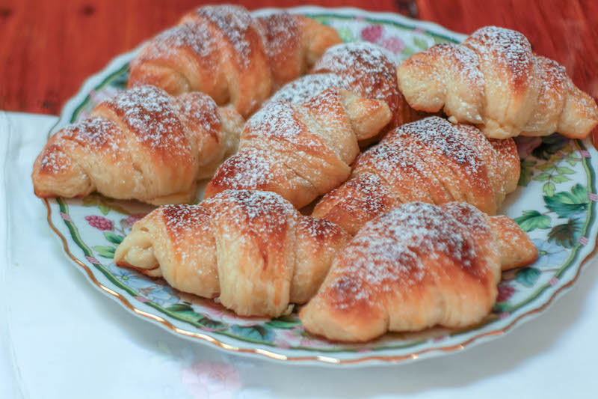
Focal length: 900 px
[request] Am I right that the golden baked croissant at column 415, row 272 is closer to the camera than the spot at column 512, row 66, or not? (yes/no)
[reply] yes
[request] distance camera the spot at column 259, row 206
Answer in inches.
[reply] 16.8 inches
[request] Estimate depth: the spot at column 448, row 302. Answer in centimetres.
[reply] 39.0 centimetres
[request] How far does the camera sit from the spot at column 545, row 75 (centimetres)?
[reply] 48.6 centimetres
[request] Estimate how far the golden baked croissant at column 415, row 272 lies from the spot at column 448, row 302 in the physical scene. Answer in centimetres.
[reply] 1.9 centimetres
